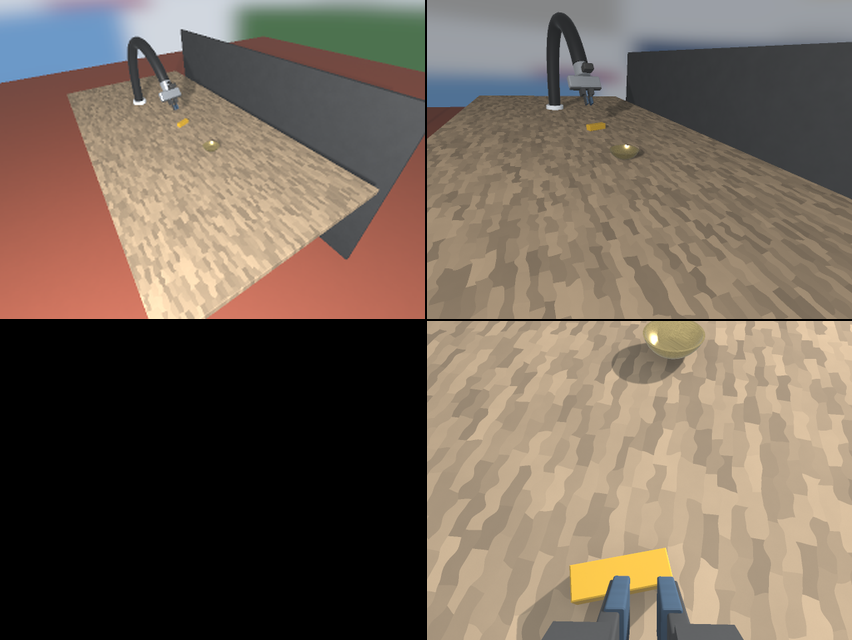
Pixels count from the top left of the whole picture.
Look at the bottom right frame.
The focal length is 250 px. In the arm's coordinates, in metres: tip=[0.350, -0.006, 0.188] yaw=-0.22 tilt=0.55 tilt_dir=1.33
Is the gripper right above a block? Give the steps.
Block: pixel (601, 572)
Where the gripper would land: (641, 614)
Gap right in the picture: about -0.031 m
Gap up in the picture: about 0.027 m
Picture right, in the arm's axes = (cos(yaw), sin(yaw)) = (cos(-0.22), sin(-0.22)) = (0.976, -0.218)
Picture up, in the arm's axes = (-sin(yaw), cos(yaw)) = (0.218, 0.976)
Move = gap right * picture right + gap up * picture up = -0.031 * (0.976, -0.218) + 0.027 * (0.218, 0.976) = (-0.024, 0.033) m
Goal = tip + move = (0.350, -0.006) + (-0.024, 0.033) = (0.326, 0.027) m
Distance to move = sqrt((-0.024)^2 + 0.033^2) = 0.041 m
Lined up (within 0.02 m)? 0.041 >= 0.02, so no
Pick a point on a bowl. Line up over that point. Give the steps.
Bowl: pixel (673, 338)
Where the gripper would land: (641, 614)
Gap right in the picture: about 0.043 m
Gap up in the picture: about 0.363 m
Picture right, in the arm's axes = (cos(yaw), sin(yaw)) = (cos(-0.22), sin(-0.22)) = (0.976, -0.218)
Picture up, in the arm's axes = (-sin(yaw), cos(yaw)) = (0.218, 0.976)
Move = gap right * picture right + gap up * picture up = 0.043 * (0.976, -0.218) + 0.363 * (0.218, 0.976) = (0.121, 0.345) m
Goal = tip + move = (0.350, -0.006) + (0.121, 0.345) = (0.471, 0.339) m
Distance to move = sqrt(0.121^2 + 0.345^2) = 0.366 m
Lined up before moving (within 0.02 m)? 0.366 >= 0.02, so no
